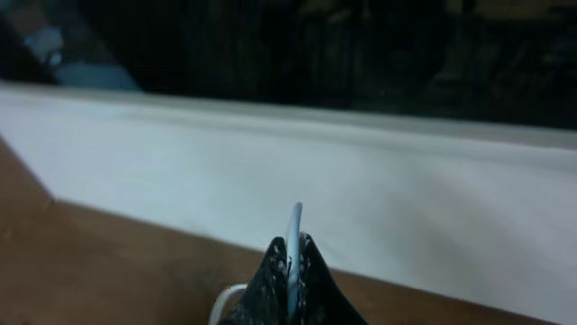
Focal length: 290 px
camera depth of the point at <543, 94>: 0.368 metres
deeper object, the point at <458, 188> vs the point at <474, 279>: the point at <474, 279>
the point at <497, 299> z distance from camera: 0.550 metres
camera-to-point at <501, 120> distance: 0.398 metres
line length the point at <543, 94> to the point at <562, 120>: 0.045 metres
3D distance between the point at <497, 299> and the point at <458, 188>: 0.297 metres
